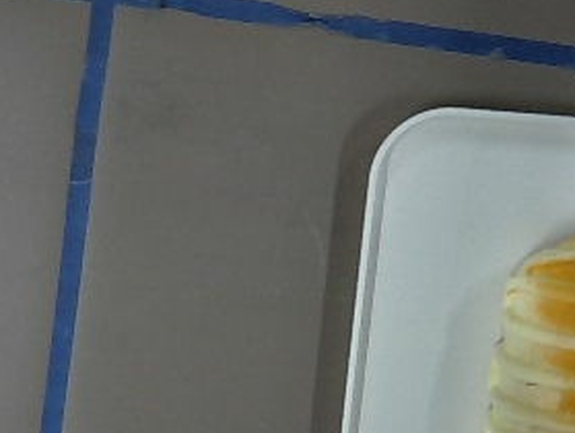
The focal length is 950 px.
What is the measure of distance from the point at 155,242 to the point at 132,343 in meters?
0.050

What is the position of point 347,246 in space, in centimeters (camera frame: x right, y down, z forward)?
(2.8, 1.4, 44.4)

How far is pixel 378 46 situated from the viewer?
1.399 feet

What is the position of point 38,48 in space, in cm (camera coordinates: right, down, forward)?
(-10.9, -7.3, 41.1)

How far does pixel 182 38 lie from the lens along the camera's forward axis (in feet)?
1.366

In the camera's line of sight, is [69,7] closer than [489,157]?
Yes

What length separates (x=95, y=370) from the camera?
17.44 inches

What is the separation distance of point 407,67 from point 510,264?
4.17 inches

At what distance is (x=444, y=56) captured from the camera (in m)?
0.431

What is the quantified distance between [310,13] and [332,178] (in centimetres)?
7.5

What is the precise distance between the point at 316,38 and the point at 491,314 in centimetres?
15.5

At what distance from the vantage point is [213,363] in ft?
1.472

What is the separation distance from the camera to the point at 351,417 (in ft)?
1.498

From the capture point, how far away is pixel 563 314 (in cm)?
42.1

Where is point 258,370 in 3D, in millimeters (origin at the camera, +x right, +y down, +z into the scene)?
(-14, 73, 452)

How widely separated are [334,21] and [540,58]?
0.313 feet

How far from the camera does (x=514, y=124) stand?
0.438m

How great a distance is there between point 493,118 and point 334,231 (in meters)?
0.088

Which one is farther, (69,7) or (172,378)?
(172,378)

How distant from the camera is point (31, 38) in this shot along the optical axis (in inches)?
16.12
